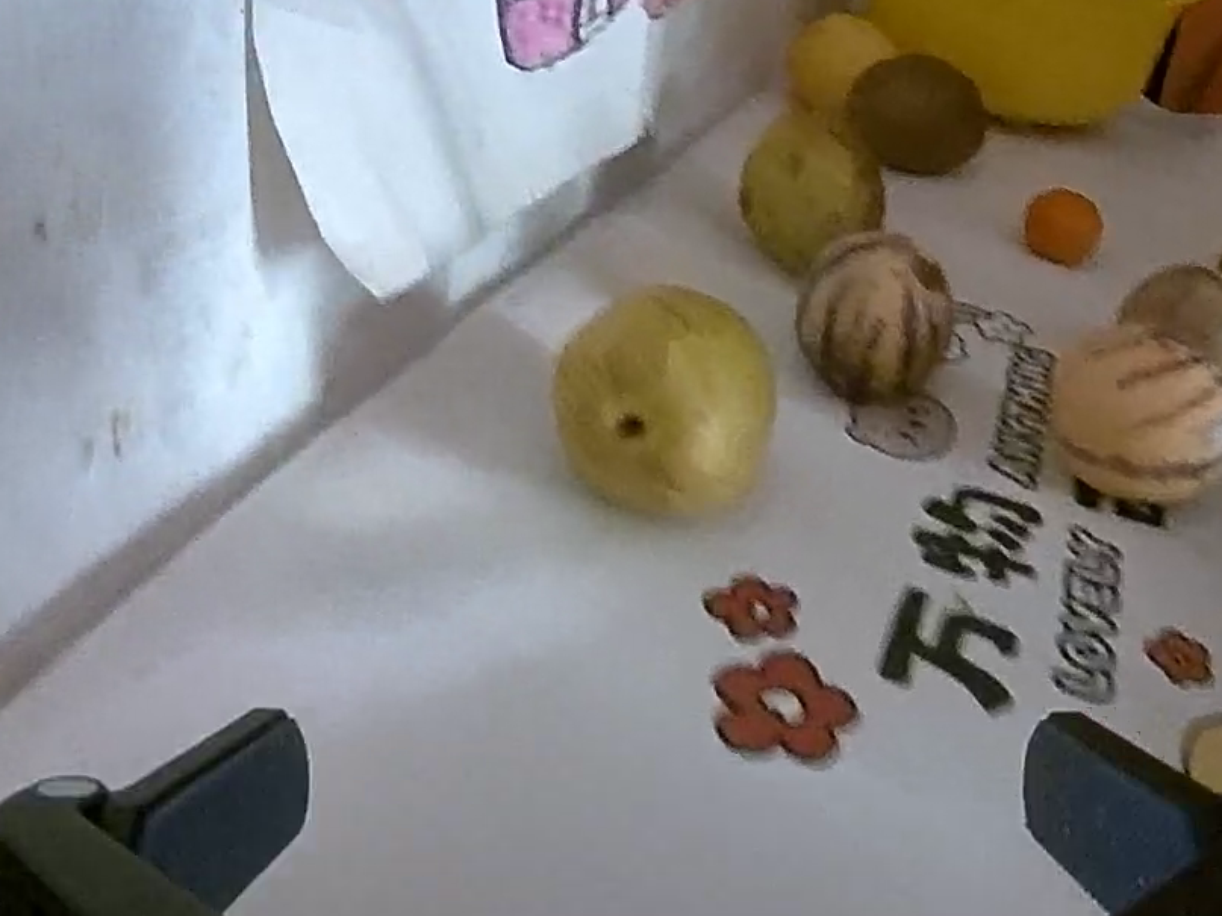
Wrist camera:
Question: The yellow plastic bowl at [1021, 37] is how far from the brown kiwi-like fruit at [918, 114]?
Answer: 99mm

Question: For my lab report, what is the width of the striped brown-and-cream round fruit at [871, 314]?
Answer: 47mm

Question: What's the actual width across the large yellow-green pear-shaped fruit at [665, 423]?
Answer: 52mm

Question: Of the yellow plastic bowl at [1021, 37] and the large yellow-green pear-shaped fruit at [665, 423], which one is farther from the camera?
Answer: the yellow plastic bowl

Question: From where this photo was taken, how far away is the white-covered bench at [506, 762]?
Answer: 208mm

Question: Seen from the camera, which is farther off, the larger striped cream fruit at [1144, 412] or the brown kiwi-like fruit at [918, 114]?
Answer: the brown kiwi-like fruit

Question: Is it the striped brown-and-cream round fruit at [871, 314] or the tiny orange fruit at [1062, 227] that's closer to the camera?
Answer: the striped brown-and-cream round fruit

